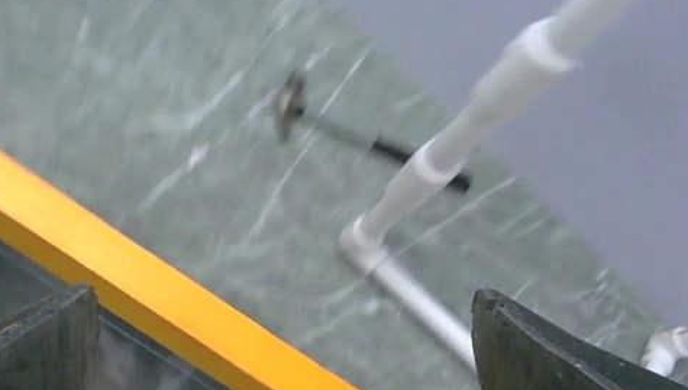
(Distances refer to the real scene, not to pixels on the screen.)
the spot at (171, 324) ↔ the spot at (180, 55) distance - 52.0 cm
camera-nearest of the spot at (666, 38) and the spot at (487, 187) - the spot at (666, 38)
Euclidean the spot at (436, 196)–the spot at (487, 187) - 7.7 cm
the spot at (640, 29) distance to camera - 60.2 cm
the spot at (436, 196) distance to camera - 73.3 cm
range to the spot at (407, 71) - 79.5 cm
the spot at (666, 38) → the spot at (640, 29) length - 2.4 cm
